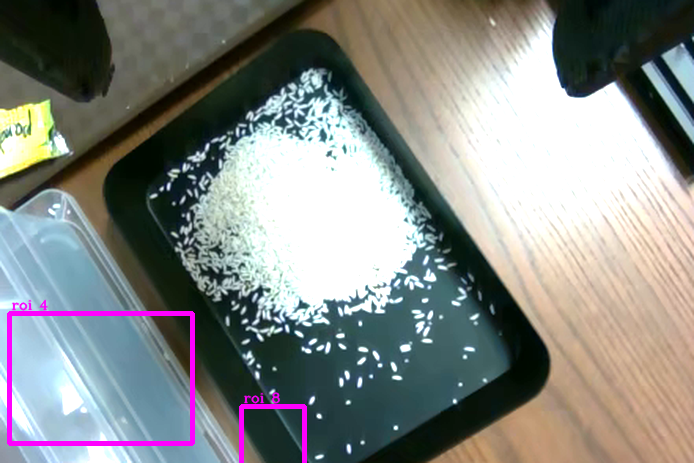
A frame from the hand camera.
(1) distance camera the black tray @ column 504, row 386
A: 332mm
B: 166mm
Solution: A
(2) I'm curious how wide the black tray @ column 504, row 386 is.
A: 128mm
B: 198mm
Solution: B
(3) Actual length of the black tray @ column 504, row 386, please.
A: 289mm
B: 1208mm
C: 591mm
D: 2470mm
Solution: A
